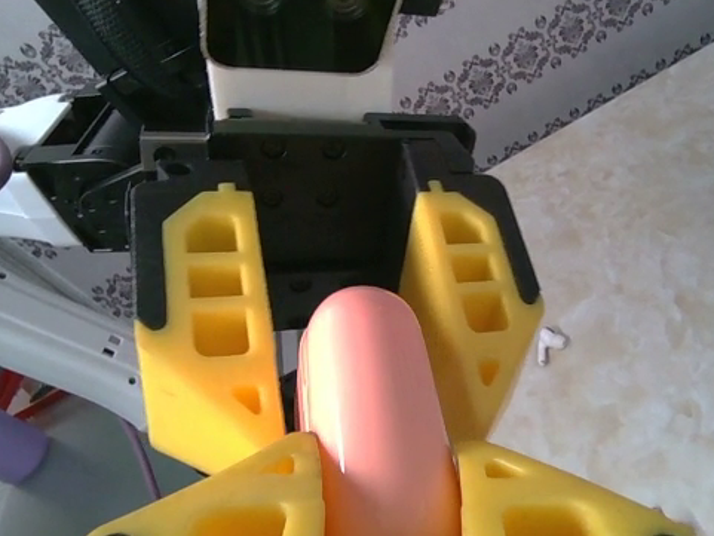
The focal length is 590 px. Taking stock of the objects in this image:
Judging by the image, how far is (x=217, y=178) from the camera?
0.138 metres

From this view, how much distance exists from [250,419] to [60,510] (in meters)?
0.722

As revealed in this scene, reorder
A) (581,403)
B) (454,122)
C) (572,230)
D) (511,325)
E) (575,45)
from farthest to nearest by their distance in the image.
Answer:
(575,45) → (572,230) → (581,403) → (454,122) → (511,325)

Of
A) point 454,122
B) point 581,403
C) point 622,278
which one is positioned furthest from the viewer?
point 622,278

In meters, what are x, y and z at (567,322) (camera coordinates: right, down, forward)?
(0.183, 0.048, 0.497)

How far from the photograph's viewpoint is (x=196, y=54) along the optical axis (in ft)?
0.682

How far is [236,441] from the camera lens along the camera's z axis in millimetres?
109

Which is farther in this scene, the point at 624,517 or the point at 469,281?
the point at 469,281

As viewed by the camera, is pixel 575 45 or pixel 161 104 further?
pixel 575 45

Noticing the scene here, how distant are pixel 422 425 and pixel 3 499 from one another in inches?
34.49

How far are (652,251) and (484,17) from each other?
1.068 feet

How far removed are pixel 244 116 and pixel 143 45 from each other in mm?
63

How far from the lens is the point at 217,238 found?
0.131 m

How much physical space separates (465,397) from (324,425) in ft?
0.130

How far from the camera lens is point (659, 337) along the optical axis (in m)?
0.443

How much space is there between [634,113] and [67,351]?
587mm

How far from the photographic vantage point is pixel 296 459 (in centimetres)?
8.4

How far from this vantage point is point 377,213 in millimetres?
172

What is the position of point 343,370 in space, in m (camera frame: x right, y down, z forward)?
(-0.002, 0.016, 0.092)

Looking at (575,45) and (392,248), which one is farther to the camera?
(575,45)

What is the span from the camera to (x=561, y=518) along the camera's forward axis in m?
0.070

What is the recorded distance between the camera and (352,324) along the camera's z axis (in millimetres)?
99

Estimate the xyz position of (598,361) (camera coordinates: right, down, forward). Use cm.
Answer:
(19.4, 7.5, 45.9)
